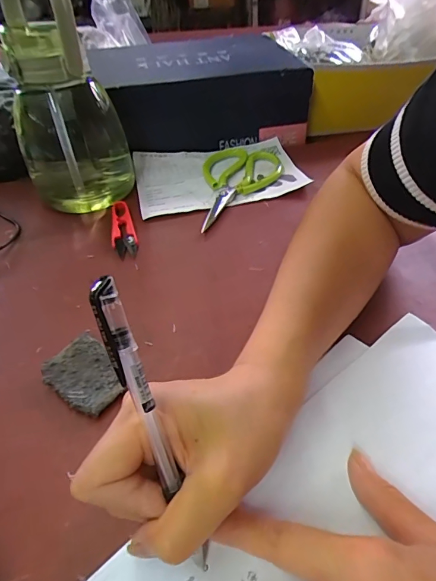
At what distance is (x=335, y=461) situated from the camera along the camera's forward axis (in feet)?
0.84

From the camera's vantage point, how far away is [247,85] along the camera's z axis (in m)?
0.56

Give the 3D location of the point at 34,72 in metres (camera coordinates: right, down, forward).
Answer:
(-0.177, -0.211, 0.416)

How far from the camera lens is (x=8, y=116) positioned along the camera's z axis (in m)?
0.53

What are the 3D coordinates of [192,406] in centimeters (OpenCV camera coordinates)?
(-1.3, 5.9, 21.3)

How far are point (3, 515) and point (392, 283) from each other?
1.111ft

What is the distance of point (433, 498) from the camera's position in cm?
23.7

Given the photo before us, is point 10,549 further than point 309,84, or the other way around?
point 309,84

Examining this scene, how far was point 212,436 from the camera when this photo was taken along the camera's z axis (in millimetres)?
207

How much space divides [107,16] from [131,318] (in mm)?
603

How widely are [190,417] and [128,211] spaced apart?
32.9 cm

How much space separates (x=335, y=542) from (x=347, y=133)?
61.1 centimetres

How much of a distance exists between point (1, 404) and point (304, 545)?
0.774 ft

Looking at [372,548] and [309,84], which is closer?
[372,548]

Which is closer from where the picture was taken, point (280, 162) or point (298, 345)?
point (298, 345)

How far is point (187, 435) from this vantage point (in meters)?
0.21

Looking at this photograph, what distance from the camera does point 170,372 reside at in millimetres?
329

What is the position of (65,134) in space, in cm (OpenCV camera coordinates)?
(-17.0, -17.5, 48.0)

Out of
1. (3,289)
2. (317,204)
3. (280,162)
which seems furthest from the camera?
(280,162)

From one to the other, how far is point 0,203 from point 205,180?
0.824 ft

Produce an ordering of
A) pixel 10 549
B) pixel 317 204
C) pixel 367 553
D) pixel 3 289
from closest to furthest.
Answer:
pixel 367 553 < pixel 10 549 < pixel 317 204 < pixel 3 289

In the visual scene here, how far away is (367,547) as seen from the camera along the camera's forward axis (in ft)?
0.59

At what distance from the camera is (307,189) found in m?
0.50
